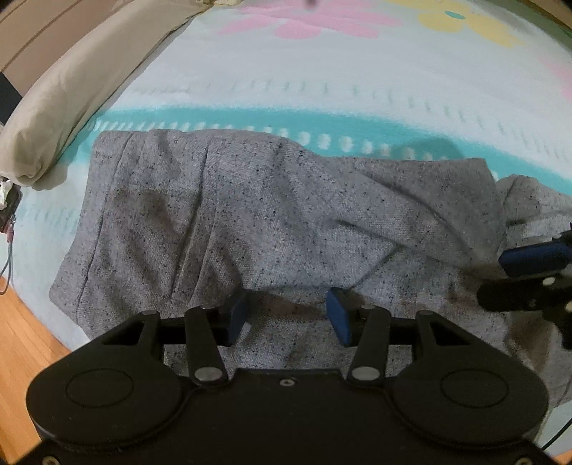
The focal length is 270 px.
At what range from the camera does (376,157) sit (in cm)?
23.3

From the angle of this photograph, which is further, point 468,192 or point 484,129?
point 484,129

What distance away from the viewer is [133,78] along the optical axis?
0.341 metres

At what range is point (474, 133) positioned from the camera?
9.20 inches

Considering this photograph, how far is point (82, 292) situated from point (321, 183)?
183 mm

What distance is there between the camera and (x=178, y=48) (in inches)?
14.20

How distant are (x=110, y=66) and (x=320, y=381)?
0.511 m

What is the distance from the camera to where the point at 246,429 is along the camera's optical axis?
0.046m

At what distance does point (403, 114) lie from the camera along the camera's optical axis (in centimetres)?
24.8

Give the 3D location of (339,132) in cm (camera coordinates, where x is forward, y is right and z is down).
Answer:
(24.7, 5.0, -11.4)

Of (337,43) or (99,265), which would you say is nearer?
(99,265)

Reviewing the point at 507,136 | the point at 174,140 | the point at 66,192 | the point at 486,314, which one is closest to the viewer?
the point at 486,314

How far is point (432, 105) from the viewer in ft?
0.823

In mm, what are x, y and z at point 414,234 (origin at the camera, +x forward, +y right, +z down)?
(155, 77, -8)

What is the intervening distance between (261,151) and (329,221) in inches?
2.49

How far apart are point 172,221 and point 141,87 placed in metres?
0.325

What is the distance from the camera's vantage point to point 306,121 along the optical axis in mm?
256

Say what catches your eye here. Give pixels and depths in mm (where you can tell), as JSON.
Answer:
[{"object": "bed cover", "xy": [321, 72], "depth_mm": 283}, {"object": "beige pillow", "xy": [71, 88]}, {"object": "grey speckled pants", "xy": [257, 222], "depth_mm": 165}]
